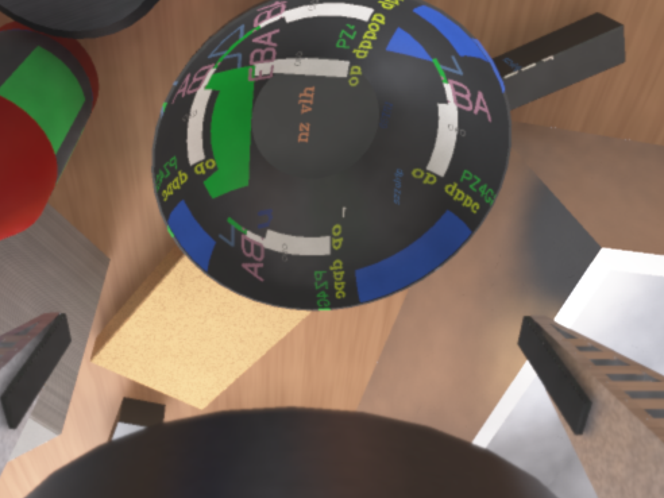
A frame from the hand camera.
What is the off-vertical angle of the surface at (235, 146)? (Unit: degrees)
Around 50 degrees.
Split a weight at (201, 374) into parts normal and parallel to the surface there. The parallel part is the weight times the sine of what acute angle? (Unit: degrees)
Around 0 degrees.
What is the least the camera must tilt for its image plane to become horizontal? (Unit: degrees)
Around 38 degrees.
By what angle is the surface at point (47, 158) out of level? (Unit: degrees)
Around 89 degrees.
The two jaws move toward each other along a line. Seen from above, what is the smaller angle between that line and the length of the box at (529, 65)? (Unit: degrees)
Around 24 degrees.
